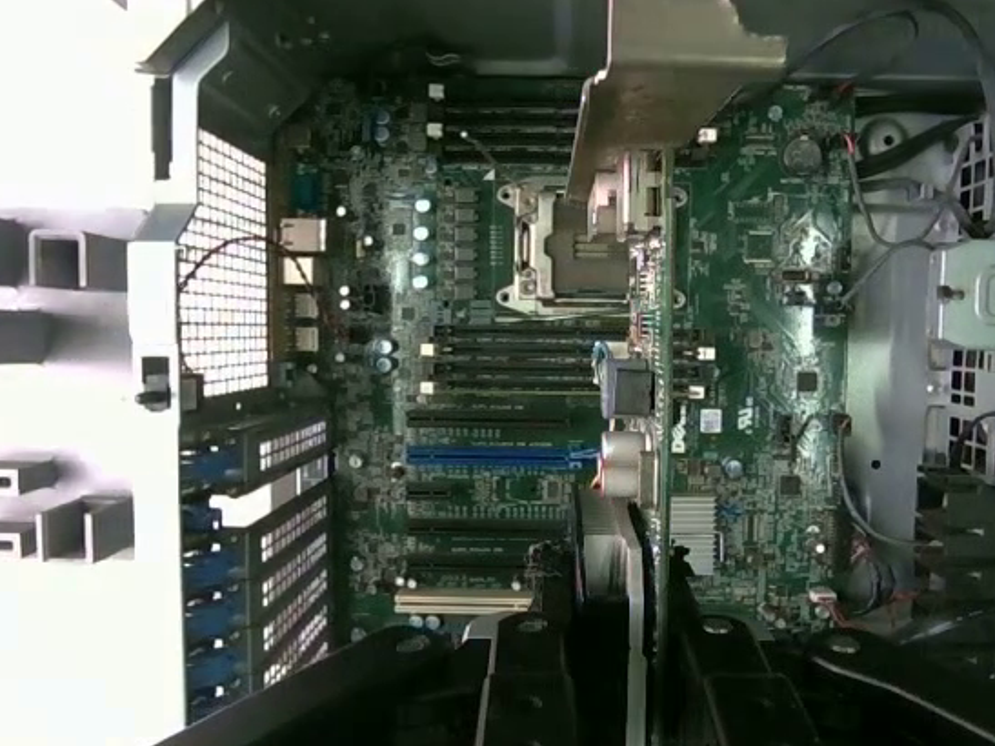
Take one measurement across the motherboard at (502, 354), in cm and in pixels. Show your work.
Actual size ~ 30.3 cm
Edges: (294, 359), (845, 348)
Size in the image = sqrt((845 - 294)**2 + (359 - 348)**2) = 551 px
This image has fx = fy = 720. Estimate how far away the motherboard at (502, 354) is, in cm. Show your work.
Depth = focal length * actual size / size in the image = 720 * 30.3 / 551 = 39.6 cm
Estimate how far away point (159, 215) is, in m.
0.255
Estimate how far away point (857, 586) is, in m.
0.403
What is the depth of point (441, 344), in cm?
38.9
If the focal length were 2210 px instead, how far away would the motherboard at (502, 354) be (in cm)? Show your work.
Depth = focal length * actual size / size in the image = 2210 * 30.3 / 551 = 121.5 cm
